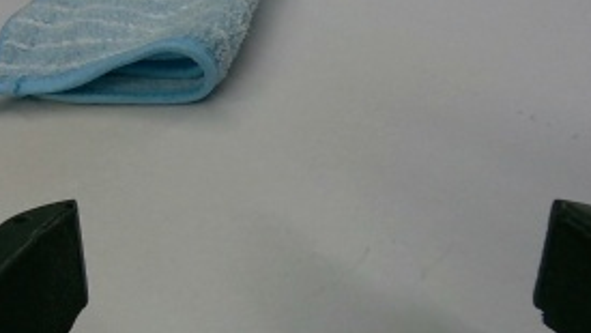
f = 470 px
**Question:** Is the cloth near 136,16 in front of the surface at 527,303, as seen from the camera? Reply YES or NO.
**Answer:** NO.

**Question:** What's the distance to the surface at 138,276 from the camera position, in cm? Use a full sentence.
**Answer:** From the lens, the surface at 138,276 is about 15.7 centimetres away.

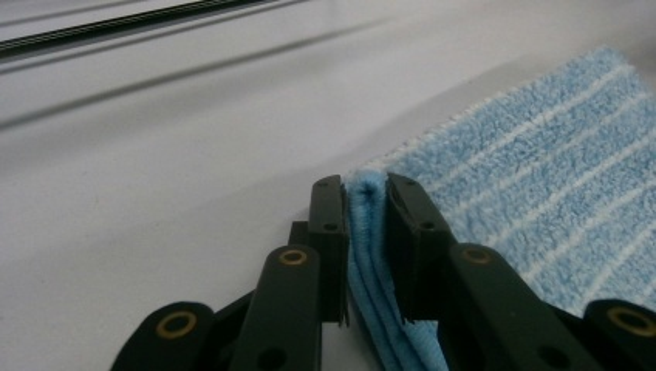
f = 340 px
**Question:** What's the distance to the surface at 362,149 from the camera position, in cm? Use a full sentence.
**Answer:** From the lens, the surface at 362,149 is about 12.9 centimetres away.

